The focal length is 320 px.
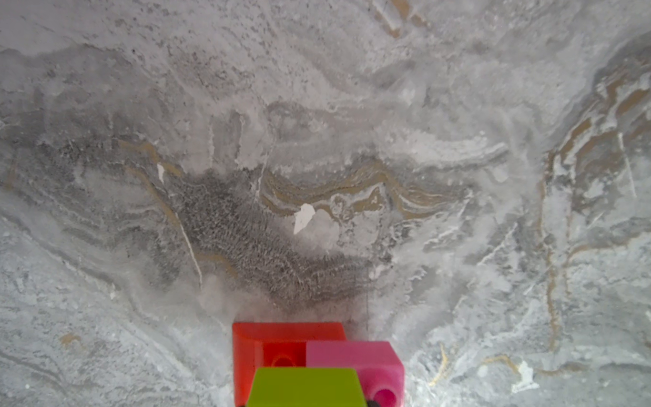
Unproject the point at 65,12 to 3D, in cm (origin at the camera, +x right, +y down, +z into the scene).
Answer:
(-10.2, -7.0, 12.6)

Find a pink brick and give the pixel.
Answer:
[357,361]

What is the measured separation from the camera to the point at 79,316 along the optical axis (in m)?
0.127

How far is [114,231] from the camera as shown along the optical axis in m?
0.128

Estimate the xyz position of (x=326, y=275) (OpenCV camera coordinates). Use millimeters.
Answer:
(0, 29, 133)

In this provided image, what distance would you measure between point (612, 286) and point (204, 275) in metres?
0.172

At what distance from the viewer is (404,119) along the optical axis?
5.30 inches

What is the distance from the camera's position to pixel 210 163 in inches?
5.12

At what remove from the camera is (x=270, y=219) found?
0.432ft

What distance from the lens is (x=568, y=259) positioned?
13.9cm

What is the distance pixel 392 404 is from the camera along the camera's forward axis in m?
0.097

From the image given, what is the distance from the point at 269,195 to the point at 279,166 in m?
0.012

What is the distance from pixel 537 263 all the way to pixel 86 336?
0.194 metres

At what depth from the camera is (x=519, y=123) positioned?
0.137 m

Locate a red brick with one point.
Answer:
[253, 354]

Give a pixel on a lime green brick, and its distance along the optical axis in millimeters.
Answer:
(305, 387), 77 millimeters

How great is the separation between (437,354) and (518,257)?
2.01 inches
